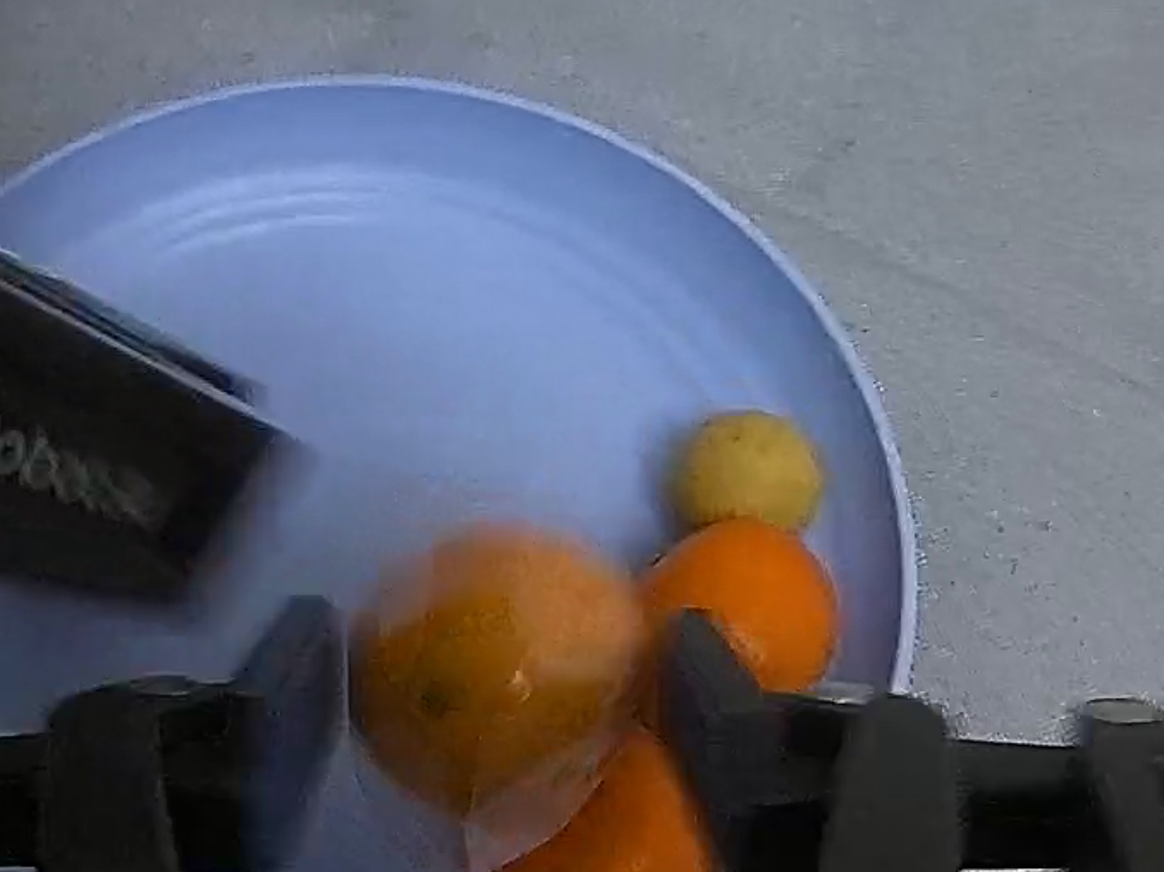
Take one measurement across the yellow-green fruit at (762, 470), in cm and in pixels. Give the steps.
True span ≈ 2.6 cm
Endpoints: (676, 469), (823, 472)
Span in the image = √((823 - 676)² + (472 - 469)²) = 147 px
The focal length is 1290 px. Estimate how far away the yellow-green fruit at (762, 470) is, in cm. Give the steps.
Distance from the camera = focal length · true span / span in the image = 1290 · 2.6 / 147 = 22.8 cm
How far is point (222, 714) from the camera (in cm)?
10.0
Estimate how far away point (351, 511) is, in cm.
23.1
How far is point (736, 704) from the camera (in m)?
0.10
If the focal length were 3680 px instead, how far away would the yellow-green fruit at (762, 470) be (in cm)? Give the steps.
Distance from the camera = focal length · true span / span in the image = 3680 · 2.6 / 147 = 65.1 cm
